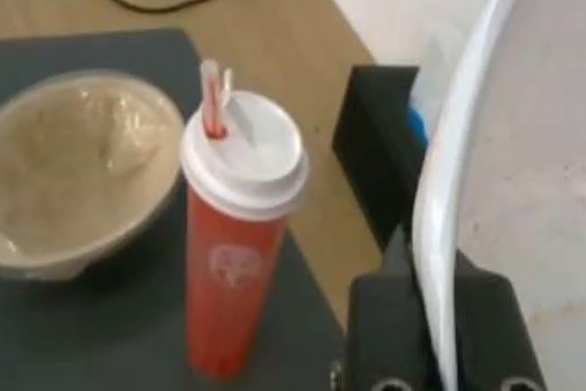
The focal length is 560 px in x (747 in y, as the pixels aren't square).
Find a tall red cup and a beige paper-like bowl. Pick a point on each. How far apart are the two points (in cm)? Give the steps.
Tall red cup: at (248, 177), depth ≈ 36.8 cm
Beige paper-like bowl: at (67, 171), depth ≈ 53.5 cm
Difference in the image plane ≈ 21.3 cm
Depth difference = 53.5 − 36.8 = 16.7 cm
Straight-line distance = √(difference in the image plane² + depth difference²) = √(21.3² + 16.7²) = 27.1 cm
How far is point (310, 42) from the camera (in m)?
0.849
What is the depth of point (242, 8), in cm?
83.7
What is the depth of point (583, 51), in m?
0.174
